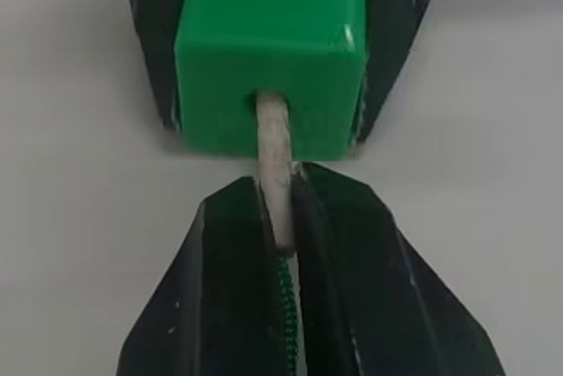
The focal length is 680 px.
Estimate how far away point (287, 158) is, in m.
0.107
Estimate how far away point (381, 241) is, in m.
0.072
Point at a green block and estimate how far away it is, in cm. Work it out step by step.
Position in the image: (273, 21)
Endpoints: (177, 37), (364, 46)
Apparent size = √((364 - 177)² + (46 - 37)²) = 187 px
Actual size ≈ 2.8 cm
Distance from the camera = focal length × actual size / apparent size = 680 × 2.8 / 187 = 10.2 cm
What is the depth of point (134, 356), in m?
0.066
